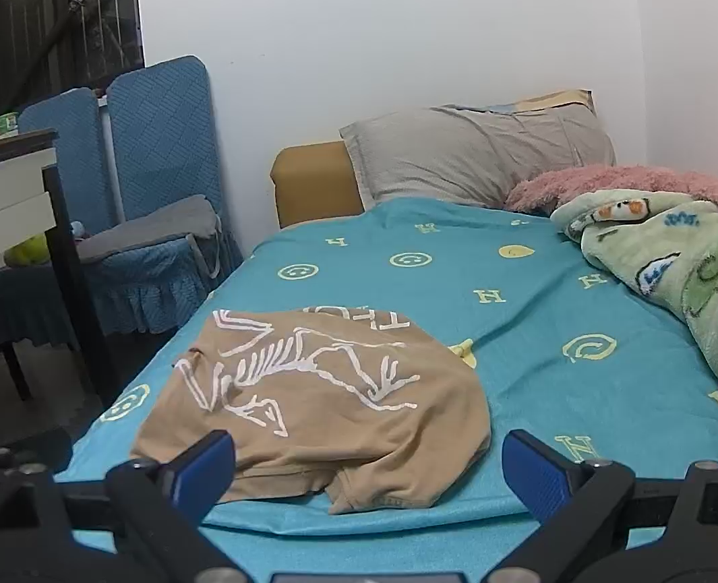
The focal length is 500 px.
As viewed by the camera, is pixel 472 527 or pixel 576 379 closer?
pixel 472 527

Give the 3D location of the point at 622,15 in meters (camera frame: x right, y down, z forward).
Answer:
(0.783, -0.843, 1.193)

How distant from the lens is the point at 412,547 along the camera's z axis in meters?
0.321

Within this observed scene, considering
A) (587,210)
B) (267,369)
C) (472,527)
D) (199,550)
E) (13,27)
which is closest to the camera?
(199,550)

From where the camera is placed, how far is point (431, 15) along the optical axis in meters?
1.284

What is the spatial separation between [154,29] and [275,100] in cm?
50.7

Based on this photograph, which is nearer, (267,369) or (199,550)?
(199,550)

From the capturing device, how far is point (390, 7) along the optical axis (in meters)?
1.289

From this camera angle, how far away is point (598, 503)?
0.073 metres

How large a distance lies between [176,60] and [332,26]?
1.632 ft

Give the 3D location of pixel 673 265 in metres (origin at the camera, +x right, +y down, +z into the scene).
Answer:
(0.442, -0.042, 0.609)

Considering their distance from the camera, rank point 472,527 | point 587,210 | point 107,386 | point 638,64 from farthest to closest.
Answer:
point 638,64 → point 107,386 → point 587,210 → point 472,527

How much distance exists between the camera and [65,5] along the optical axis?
1463mm

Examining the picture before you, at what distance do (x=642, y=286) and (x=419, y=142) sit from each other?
725mm

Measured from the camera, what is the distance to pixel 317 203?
1341mm

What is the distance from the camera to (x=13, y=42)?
1.513 metres

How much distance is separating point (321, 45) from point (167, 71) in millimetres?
494

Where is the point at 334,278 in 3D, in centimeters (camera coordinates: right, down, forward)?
(-4.3, -2.4, 86.3)

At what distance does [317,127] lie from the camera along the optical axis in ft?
4.716

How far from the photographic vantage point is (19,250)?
1199 mm

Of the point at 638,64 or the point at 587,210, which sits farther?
the point at 638,64

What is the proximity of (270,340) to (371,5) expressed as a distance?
3.929 feet

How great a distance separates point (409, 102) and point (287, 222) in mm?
493
